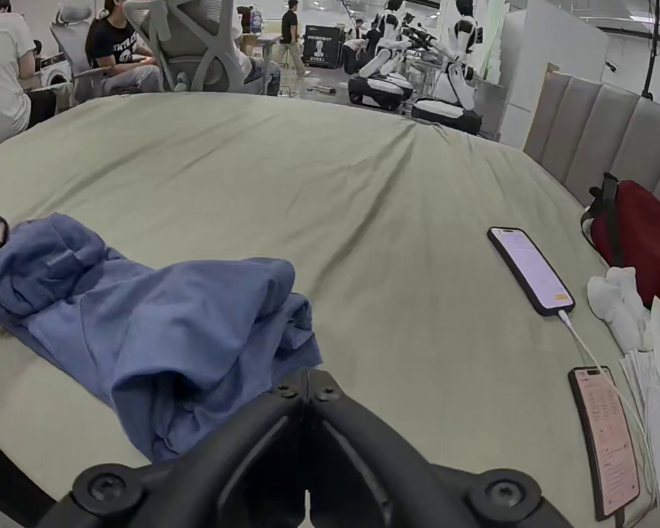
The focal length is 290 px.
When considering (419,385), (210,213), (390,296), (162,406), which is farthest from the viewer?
(210,213)

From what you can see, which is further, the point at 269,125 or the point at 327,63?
the point at 327,63

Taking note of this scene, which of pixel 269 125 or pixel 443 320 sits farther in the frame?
pixel 269 125

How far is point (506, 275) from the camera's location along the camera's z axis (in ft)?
1.071

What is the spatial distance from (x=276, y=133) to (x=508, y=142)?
290.6 cm

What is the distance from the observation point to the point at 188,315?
124 mm

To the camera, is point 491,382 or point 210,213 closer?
point 491,382

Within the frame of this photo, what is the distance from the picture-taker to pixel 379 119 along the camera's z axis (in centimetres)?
82.0

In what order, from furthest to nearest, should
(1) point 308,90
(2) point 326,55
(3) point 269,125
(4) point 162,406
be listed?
(2) point 326,55, (1) point 308,90, (3) point 269,125, (4) point 162,406

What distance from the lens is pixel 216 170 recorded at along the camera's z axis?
42.2 cm

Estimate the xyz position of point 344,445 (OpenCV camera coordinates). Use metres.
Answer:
(0.004, 0.049, 0.068)

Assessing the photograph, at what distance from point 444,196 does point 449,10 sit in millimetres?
5760

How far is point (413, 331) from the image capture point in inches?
9.80

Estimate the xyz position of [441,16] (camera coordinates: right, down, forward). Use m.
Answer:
(2.173, -4.515, 3.751)

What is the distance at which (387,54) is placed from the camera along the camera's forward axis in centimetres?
287.0

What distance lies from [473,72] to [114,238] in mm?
3179

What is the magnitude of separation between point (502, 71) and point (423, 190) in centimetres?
323.2

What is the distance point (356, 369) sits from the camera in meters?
0.215

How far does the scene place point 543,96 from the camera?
2.410ft

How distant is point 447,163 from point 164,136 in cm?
64.2

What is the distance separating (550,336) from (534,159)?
875 mm

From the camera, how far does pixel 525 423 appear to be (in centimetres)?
18.5

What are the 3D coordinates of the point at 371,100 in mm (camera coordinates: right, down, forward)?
(550, -2035, 3203)
